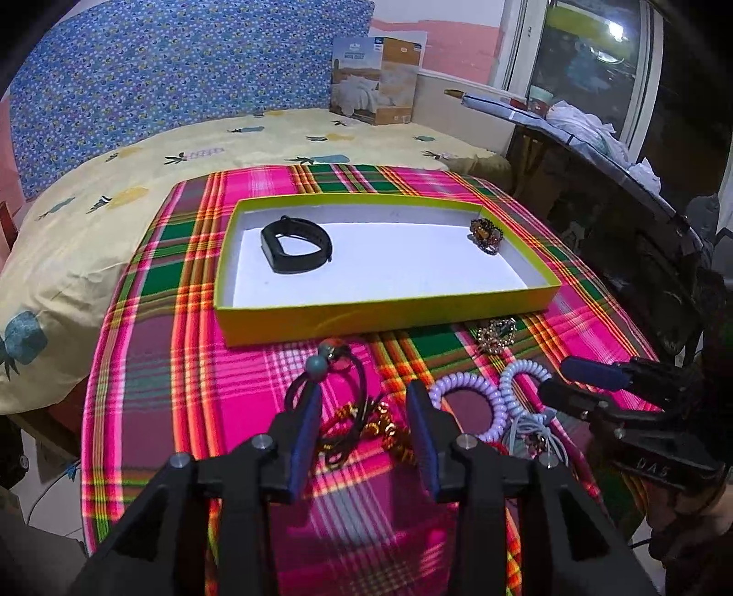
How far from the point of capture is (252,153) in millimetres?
665

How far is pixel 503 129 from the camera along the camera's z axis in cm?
100.4

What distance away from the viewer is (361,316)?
0.167 meters

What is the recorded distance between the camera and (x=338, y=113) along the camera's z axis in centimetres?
131.2

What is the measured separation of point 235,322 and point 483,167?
110.1 centimetres

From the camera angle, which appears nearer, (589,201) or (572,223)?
(589,201)

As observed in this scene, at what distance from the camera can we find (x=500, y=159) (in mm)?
1019

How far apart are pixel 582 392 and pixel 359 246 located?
214mm

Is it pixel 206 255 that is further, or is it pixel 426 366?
pixel 206 255

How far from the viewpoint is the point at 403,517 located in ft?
0.360

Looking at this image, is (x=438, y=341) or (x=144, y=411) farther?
(x=438, y=341)

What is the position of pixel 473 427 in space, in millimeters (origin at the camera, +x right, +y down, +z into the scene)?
(65, 66, 148)

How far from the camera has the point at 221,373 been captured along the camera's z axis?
0.149 metres

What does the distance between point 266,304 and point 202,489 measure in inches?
5.59

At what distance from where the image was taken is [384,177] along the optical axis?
39.8cm

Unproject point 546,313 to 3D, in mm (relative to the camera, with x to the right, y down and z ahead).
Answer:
(179, -1, 232)

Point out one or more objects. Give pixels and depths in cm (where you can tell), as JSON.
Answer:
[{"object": "light blue coil tie", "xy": [522, 381]}, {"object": "dark ironing board", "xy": [596, 151]}, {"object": "yellow-green tray", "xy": [385, 313], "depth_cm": 17.0}, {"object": "purple coil tie", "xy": [472, 404]}, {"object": "red-gold chain", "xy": [376, 429]}, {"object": "dark beaded bracelet", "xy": [487, 235]}]

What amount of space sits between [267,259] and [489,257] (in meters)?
0.223
